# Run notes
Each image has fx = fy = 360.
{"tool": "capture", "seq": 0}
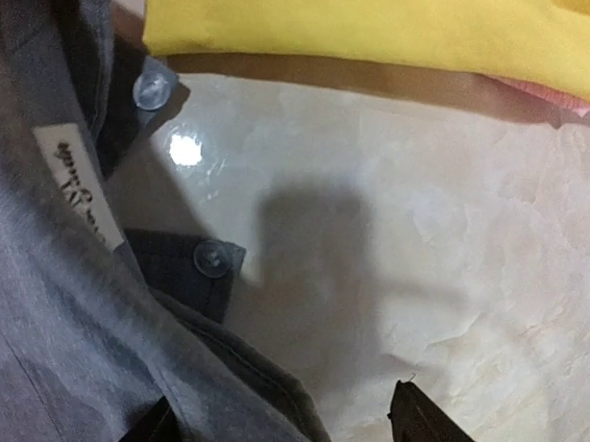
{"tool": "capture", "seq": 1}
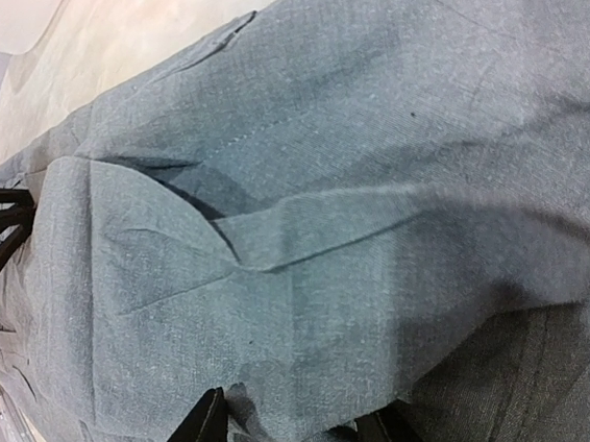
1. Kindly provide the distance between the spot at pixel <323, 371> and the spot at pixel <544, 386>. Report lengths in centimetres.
6.3
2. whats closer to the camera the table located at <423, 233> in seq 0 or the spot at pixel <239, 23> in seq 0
spot at pixel <239, 23> in seq 0
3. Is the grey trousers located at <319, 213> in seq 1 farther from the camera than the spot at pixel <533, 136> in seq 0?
Nope
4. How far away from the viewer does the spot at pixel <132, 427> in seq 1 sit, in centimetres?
13.2
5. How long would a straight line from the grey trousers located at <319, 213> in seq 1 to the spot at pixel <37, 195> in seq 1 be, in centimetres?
22.3
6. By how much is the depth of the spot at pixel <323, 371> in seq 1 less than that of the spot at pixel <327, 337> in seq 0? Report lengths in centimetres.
2.1
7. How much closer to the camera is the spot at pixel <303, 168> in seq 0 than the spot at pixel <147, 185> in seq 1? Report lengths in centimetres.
2.2
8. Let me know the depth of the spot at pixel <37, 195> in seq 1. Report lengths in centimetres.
21.2
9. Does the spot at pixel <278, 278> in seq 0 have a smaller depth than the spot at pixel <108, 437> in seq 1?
Yep
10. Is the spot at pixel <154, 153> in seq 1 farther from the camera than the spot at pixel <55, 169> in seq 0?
Yep
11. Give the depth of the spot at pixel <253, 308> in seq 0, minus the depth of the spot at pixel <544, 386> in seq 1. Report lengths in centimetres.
4.0
